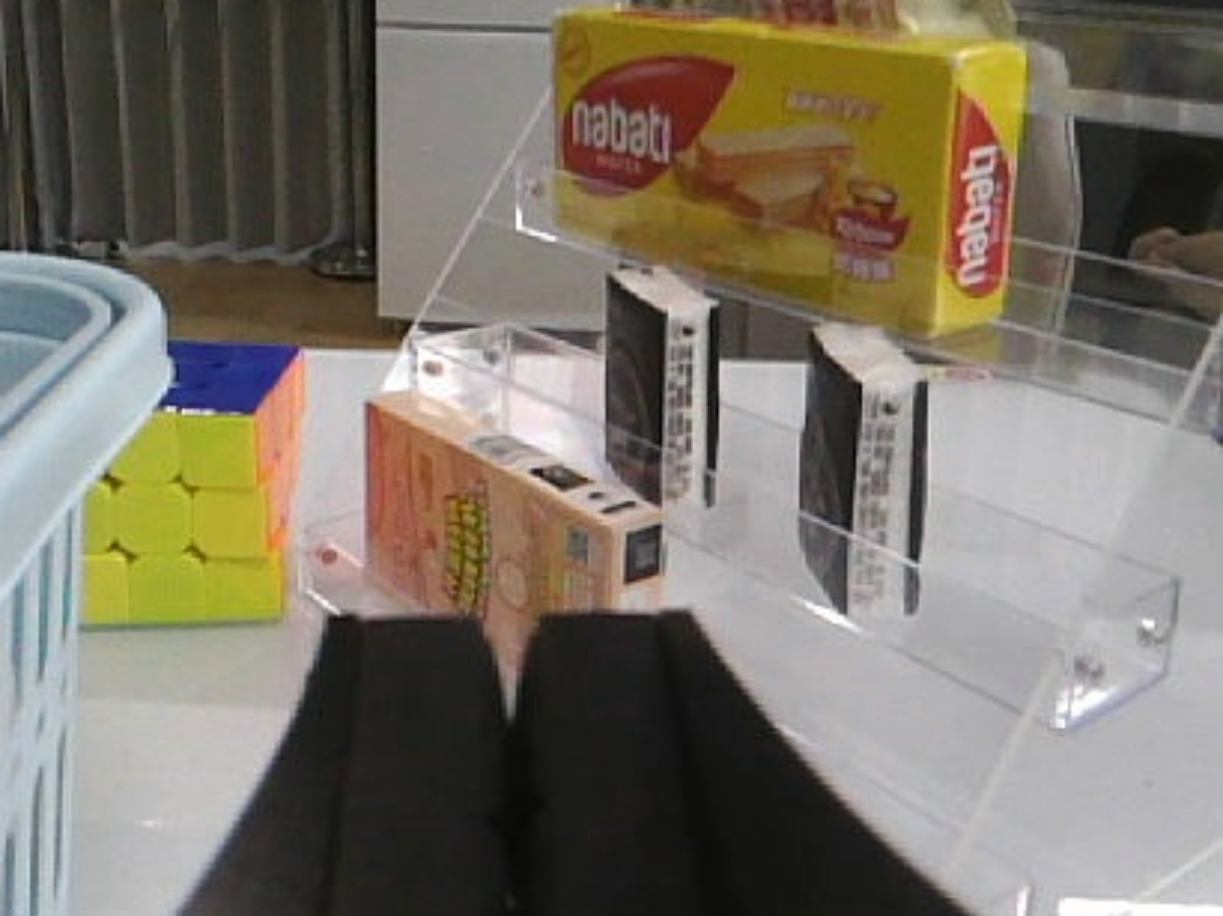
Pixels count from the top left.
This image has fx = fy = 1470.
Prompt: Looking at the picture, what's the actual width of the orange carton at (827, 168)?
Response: About 0.092 m.

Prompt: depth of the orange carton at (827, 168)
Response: About 0.491 m.

